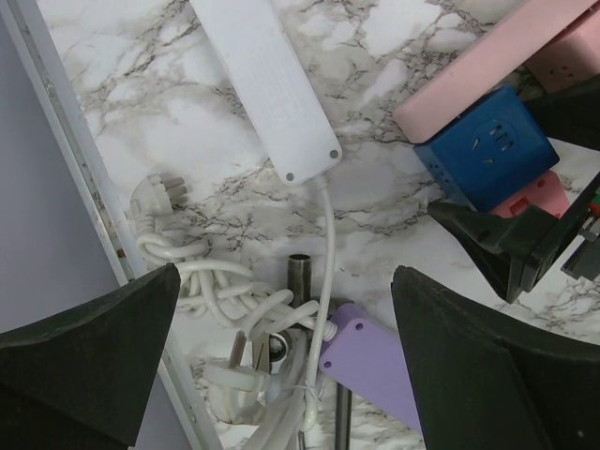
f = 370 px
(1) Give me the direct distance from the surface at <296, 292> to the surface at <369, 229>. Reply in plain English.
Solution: Somewhere around 3.1 in.
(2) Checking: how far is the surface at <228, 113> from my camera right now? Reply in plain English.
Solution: Somewhere near 11.7 in.
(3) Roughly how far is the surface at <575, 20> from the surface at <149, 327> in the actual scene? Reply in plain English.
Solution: The distance is about 11.2 in.
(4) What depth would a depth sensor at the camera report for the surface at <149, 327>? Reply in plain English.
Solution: 4.8 in or so.
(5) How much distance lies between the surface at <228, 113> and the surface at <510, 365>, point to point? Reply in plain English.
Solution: Around 10.9 in, point to point.
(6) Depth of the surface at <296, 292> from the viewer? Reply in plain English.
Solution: The depth is 11.7 in.
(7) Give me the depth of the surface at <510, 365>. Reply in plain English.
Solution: It's about 2.6 in away.
